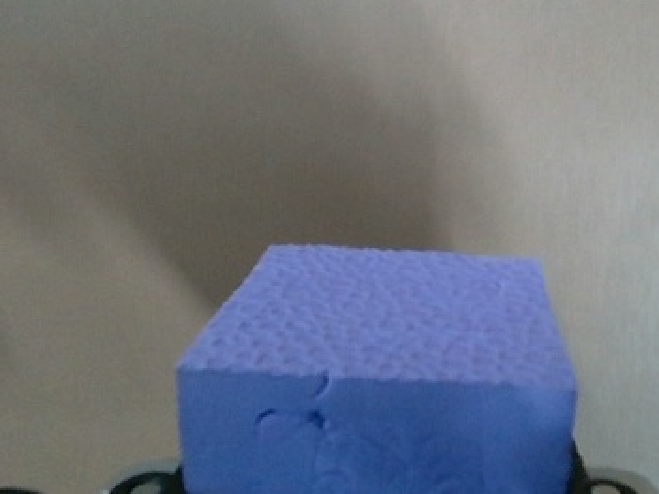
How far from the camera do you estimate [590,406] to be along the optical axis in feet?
0.69

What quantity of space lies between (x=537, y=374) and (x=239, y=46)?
0.13 meters

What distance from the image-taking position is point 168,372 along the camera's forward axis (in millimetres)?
227

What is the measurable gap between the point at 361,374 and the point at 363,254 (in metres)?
0.05

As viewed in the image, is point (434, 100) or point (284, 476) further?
point (434, 100)

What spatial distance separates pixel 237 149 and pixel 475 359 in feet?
0.37

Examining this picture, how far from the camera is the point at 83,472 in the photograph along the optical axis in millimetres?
242

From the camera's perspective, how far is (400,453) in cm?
10.8

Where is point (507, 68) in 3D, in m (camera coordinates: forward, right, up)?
(0.185, 0.047, 0.047)

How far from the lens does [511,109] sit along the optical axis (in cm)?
18.8

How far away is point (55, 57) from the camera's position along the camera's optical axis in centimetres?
20.3

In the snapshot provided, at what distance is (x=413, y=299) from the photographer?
0.434 feet

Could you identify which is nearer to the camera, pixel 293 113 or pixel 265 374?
pixel 265 374

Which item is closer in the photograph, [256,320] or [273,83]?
[256,320]

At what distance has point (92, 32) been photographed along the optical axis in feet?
0.66

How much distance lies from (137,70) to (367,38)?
62 mm

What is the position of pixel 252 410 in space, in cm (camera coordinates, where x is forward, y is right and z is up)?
(10.9, -1.0, -2.3)
